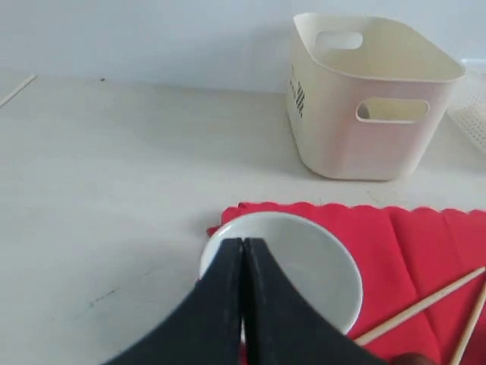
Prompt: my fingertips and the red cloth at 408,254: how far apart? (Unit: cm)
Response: 32 cm in a straight line.

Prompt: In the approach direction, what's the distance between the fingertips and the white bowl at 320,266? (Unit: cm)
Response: Approximately 18 cm.

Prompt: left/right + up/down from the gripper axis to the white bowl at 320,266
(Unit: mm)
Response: The gripper should go 68 mm to the right and 131 mm down.

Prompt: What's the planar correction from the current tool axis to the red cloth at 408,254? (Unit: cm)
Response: To line the gripper up with the red cloth at 408,254 in its own frame, it should move 17 cm to the right and 15 cm down.

